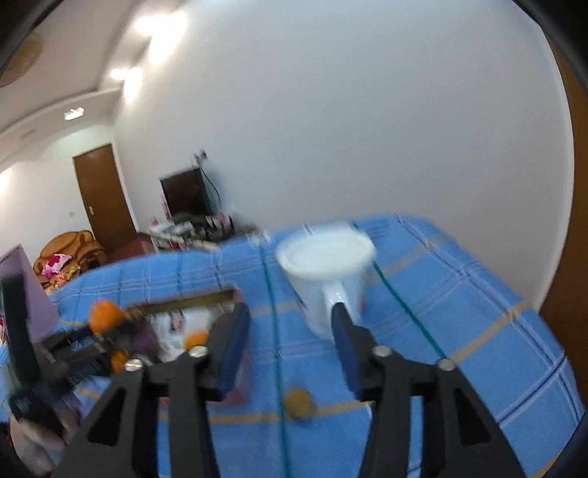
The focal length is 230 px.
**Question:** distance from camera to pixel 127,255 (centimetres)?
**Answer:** Around 315.7 centimetres.

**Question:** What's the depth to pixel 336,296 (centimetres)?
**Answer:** Around 18.8 centimetres.

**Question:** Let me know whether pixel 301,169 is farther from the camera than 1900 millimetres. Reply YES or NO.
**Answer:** NO.

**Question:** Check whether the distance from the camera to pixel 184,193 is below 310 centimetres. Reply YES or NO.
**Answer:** YES.

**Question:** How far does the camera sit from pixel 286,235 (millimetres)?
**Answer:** Around 365 millimetres.

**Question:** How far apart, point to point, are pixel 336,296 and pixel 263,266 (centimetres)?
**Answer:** Around 16.8 centimetres.

